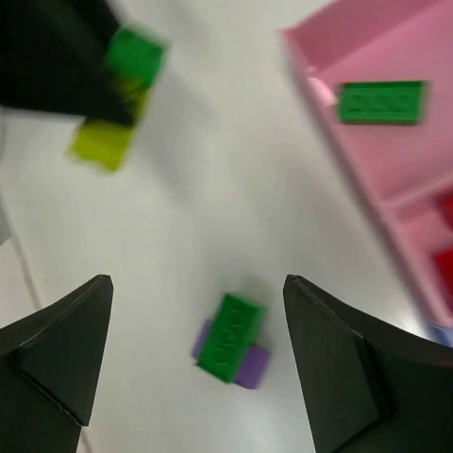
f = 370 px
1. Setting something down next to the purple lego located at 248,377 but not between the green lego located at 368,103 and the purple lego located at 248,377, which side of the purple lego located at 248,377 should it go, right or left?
left
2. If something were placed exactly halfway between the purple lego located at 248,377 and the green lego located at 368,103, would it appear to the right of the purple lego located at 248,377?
yes
